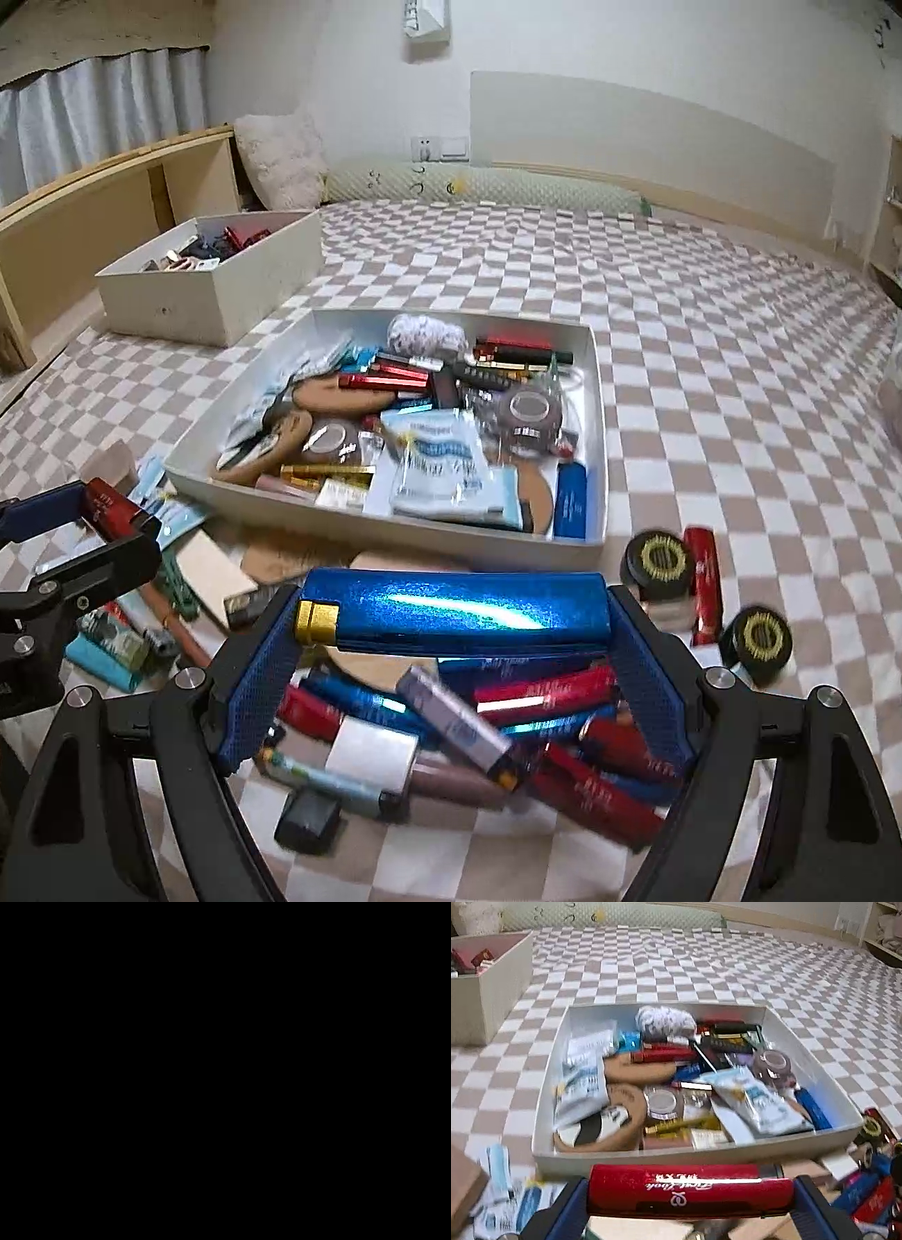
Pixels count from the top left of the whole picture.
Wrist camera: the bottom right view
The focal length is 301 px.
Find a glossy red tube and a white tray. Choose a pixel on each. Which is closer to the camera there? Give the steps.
Glossy red tube: pixel (691, 1190), depth ≈ 10.9 cm
White tray: pixel (690, 1154), depth ≈ 22.8 cm
Comparison: 10.9 < 22.8
Closer: glossy red tube
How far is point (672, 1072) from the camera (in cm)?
33.7
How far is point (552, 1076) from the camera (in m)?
0.30
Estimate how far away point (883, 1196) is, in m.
0.24
